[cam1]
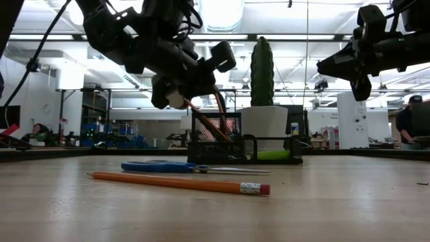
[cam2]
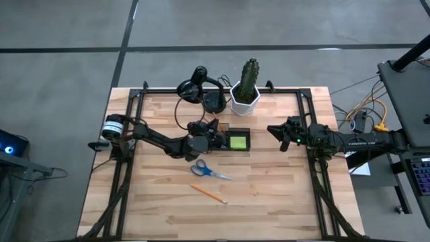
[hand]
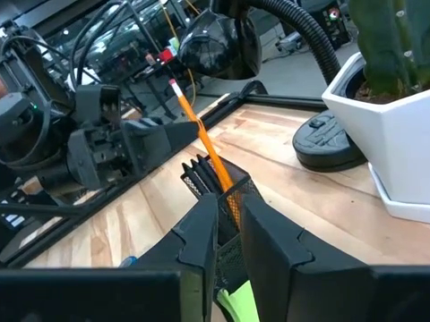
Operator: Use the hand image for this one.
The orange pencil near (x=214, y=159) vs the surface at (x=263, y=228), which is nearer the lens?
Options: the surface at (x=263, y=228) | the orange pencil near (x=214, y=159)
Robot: the surface at (x=263, y=228)
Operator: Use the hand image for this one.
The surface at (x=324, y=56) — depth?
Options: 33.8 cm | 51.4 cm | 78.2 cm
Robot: 33.8 cm
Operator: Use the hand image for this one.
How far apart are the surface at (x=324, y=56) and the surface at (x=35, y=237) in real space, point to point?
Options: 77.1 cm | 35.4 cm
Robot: 77.1 cm
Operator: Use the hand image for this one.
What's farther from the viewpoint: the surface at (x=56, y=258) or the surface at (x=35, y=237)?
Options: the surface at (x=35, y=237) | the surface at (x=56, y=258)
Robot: the surface at (x=35, y=237)
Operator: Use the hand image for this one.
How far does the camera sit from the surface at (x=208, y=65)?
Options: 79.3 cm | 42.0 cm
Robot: 42.0 cm
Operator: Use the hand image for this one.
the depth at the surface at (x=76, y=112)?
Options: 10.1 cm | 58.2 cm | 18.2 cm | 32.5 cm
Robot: 32.5 cm
